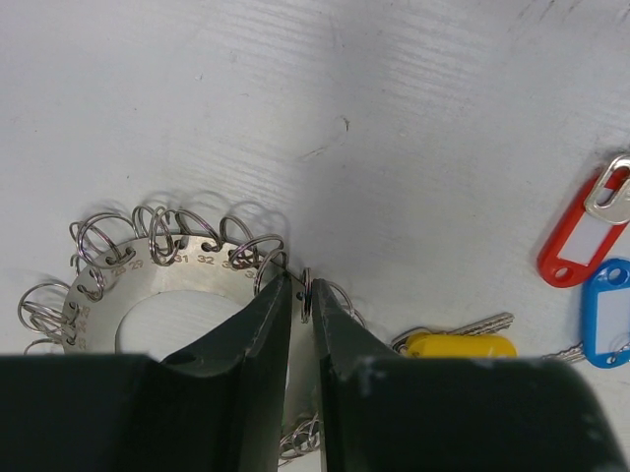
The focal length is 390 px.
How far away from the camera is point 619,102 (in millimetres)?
125

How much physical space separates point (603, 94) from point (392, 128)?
0.07 m

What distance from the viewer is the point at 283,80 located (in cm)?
13.2

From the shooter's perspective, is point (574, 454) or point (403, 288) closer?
point (574, 454)

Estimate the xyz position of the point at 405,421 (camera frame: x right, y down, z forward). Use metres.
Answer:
(0.007, 0.014, 0.030)

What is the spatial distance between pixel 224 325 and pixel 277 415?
0.04m

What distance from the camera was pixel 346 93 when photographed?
13.2 cm

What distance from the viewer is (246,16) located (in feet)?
0.41

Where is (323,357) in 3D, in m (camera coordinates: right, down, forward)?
(0.002, 0.023, 0.076)

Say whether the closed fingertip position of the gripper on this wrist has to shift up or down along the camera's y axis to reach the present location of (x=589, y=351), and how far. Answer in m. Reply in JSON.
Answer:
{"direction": "down", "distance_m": 0.030}

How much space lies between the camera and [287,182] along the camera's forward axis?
0.15 metres

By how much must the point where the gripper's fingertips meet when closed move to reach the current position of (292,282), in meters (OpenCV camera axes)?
(-0.004, 0.001, 0.016)

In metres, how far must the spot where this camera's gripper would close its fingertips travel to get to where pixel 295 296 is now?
0.02

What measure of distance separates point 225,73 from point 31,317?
15.3 cm

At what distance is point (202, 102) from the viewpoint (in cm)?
13.8

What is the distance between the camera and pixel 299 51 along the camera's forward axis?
0.418 feet

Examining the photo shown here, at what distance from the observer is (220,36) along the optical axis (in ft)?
0.42

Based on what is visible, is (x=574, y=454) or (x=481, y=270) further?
(x=481, y=270)

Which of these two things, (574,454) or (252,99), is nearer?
(574,454)

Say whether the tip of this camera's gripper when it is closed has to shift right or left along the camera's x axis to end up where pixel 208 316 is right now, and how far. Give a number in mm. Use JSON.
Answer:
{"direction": "left", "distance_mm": 44}

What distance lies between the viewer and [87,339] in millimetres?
190

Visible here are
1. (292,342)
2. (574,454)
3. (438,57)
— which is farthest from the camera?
(292,342)

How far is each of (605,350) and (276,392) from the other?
0.14 m

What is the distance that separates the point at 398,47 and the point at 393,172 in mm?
41

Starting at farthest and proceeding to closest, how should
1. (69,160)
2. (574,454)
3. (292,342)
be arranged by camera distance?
(292,342) > (69,160) > (574,454)

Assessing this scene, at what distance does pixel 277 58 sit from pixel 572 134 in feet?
0.34

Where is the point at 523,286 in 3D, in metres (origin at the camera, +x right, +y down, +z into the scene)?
(0.086, 0.019, 0.157)
